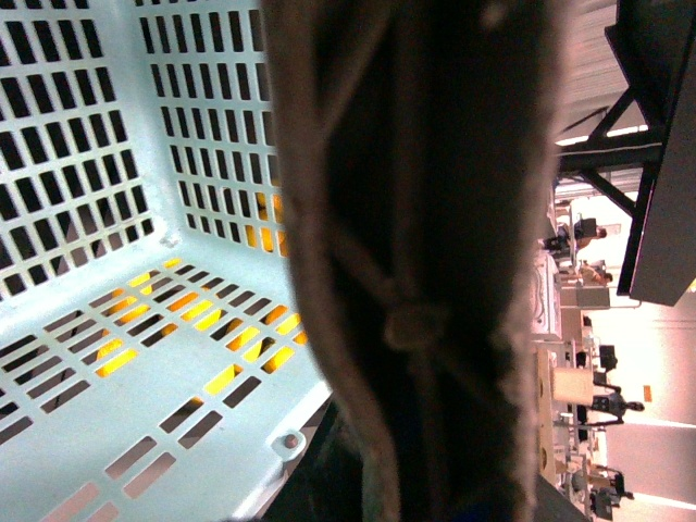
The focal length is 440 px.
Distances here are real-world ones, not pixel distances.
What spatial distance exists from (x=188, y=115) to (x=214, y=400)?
0.182m

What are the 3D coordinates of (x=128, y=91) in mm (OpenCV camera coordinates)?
(-145, -116, 285)

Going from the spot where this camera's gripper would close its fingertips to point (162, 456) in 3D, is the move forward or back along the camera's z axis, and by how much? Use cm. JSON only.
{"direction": "forward", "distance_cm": 11.1}

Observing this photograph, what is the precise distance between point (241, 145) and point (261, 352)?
0.432ft

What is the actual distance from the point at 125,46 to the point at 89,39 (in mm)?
20

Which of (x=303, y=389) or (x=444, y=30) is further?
(x=303, y=389)

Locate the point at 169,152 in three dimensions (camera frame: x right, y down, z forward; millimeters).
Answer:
(-128, -82, 309)

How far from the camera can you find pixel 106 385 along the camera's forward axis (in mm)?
241

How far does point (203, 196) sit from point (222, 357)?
0.410ft

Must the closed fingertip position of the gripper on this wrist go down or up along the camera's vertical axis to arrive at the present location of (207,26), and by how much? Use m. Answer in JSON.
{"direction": "up", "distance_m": 0.162}

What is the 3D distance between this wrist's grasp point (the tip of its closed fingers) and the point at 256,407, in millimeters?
147

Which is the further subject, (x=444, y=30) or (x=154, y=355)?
(x=154, y=355)

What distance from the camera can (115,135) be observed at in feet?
0.962

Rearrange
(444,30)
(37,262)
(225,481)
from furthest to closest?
1. (37,262)
2. (225,481)
3. (444,30)

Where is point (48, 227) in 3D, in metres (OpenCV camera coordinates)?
(-0.190, -0.025, 0.273)

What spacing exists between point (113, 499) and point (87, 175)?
0.663 feet

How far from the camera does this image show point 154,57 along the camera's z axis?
0.274 metres

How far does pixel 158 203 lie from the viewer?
32.8 cm

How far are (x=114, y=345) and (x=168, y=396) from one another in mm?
60

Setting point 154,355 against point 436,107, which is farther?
point 154,355

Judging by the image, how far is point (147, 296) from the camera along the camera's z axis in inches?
11.94

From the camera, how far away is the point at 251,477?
198 millimetres

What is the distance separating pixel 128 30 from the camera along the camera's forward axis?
270 millimetres

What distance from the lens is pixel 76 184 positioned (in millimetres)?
281

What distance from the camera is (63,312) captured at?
0.289 metres

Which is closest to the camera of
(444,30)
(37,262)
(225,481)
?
(444,30)

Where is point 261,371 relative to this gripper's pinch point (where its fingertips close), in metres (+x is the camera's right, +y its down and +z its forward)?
(-0.057, 0.038, 0.143)
